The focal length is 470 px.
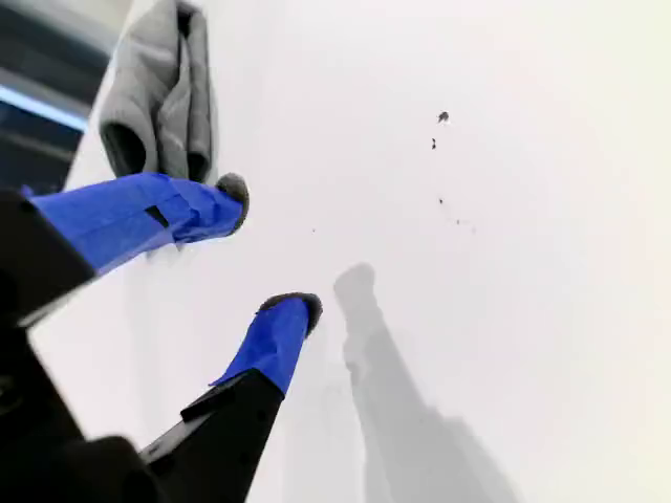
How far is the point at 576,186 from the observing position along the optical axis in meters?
0.10

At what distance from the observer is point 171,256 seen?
0.25m

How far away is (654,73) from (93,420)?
1.126 feet

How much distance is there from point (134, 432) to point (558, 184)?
245mm

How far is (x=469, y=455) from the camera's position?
0.344 ft

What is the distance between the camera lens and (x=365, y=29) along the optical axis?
0.17 meters

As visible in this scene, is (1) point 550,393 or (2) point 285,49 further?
(2) point 285,49

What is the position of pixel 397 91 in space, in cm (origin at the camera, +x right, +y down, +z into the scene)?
(1.8, -4.9, 14.7)

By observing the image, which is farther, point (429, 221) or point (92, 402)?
point (92, 402)

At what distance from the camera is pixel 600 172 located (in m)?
0.10

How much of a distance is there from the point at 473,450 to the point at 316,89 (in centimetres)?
13.7

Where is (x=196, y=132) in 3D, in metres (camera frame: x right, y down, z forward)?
(-0.075, -0.062, 0.248)

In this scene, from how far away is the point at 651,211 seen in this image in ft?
0.29

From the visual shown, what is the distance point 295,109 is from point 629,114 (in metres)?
0.12

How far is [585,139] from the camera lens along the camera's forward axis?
3.97 inches

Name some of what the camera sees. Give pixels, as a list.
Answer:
- folded towel [158, 85]

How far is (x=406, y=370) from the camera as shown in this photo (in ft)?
0.40

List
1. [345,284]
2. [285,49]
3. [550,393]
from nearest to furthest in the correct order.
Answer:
[550,393] → [345,284] → [285,49]
